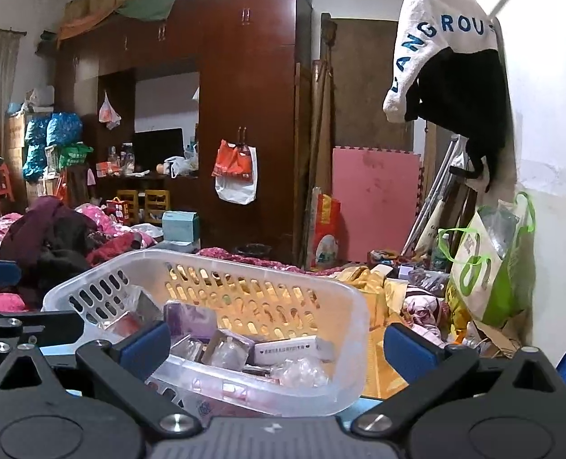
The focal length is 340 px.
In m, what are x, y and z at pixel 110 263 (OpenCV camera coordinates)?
(-0.198, 0.037, 0.349)

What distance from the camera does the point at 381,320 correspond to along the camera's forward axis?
0.858 m

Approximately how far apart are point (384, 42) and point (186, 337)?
289.9 centimetres

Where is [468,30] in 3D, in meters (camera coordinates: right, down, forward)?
(0.713, -0.777, 0.981)

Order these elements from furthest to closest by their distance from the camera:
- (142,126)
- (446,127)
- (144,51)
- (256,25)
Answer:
(142,126) > (144,51) > (256,25) > (446,127)

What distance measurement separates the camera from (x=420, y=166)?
2.578 meters

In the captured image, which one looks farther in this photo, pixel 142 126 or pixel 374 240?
pixel 142 126

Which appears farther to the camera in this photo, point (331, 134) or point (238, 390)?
point (331, 134)

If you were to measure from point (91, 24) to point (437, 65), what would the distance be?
10.826ft

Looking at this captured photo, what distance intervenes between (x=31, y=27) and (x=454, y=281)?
454.1cm

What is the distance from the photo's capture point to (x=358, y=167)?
265.5 centimetres

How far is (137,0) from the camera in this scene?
2.337m

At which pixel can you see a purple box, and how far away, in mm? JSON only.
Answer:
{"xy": [188, 320], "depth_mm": 310}

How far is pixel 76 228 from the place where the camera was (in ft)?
3.518

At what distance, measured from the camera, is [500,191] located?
1064 mm

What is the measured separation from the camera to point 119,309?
352 millimetres

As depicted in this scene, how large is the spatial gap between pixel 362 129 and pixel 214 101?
1223mm

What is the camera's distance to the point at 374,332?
829 millimetres

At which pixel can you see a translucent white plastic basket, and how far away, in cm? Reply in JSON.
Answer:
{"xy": [353, 331], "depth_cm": 26.6}
